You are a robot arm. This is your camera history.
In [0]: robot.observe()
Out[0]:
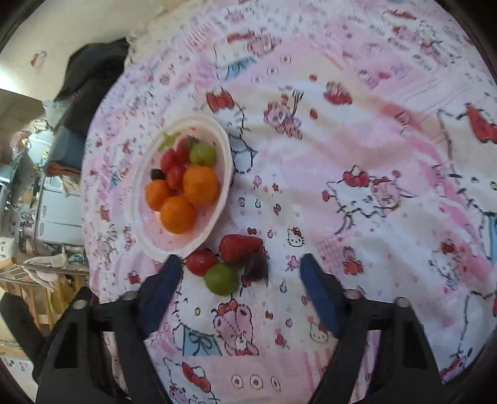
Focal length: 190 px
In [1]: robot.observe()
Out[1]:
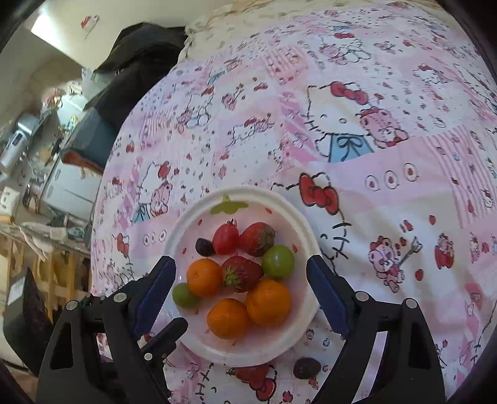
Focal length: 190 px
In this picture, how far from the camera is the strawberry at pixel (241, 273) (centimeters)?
15.4
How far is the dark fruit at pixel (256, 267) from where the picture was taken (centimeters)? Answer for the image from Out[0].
15.3
